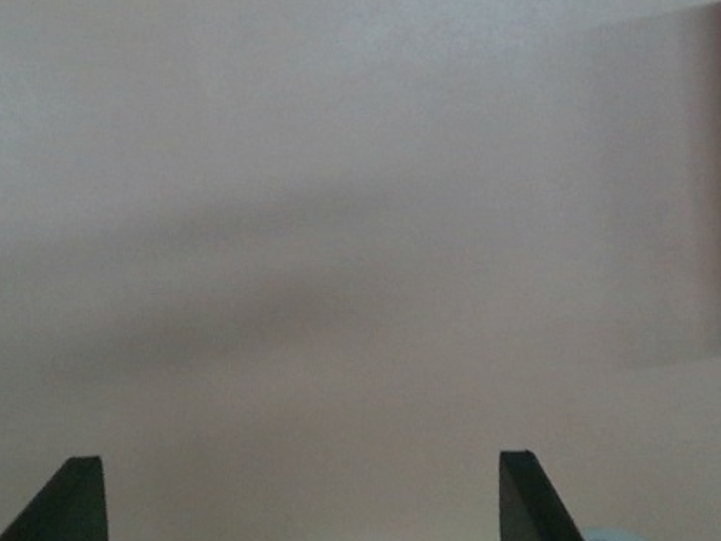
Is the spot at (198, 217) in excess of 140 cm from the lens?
No

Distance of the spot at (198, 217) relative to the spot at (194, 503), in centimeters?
30.6

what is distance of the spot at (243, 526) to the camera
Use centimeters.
72.7

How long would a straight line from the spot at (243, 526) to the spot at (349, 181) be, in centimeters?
38.4

